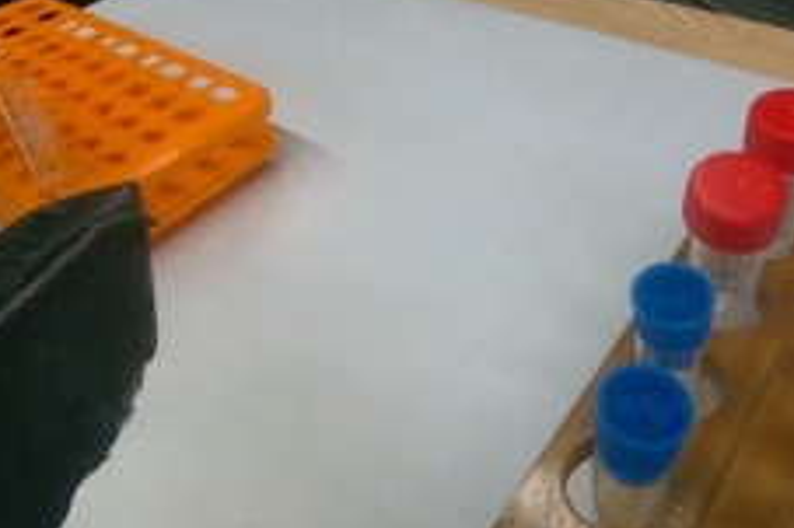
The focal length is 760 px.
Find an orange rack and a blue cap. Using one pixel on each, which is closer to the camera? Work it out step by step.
Orange rack: pixel (138, 113), depth ≈ 37.6 cm
Blue cap: pixel (648, 410), depth ≈ 13.0 cm
Depths: 13.0 < 37.6
Closer to the camera: blue cap
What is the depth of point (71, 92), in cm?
40.1
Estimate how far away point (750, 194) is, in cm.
16.0
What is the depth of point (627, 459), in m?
0.128
